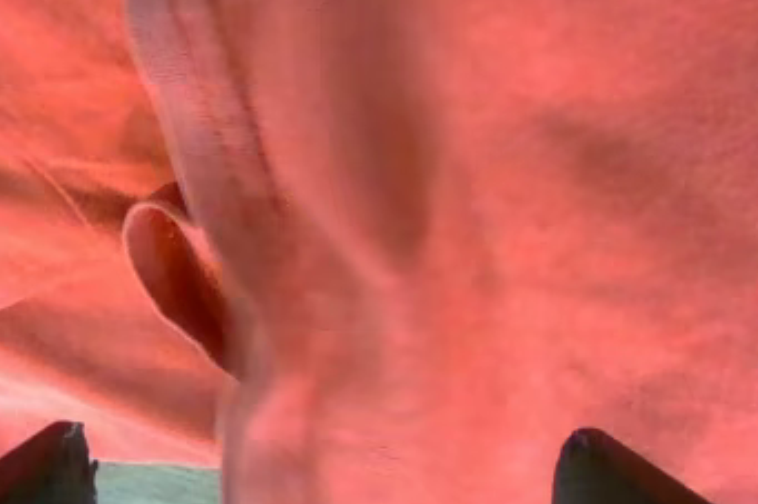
(1) Tell me whether the hand should shift up or down, as the wrist camera sees it, to point at the red cloth located at column 599, row 78.
A. down B. up
Solution: B
(2) How far is the red cloth located at column 599, row 78 beyond where the jaws currently end, along the gripper axis?
A. 12.6 centimetres B. 27.6 centimetres C. 5.8 centimetres D. 60.3 centimetres
Solution: C
(3) Tell me the sideways offset of the red cloth located at column 599, row 78 relative to the end effector.
A. 5.0 centimetres right B. 5.0 centimetres left
Solution: A
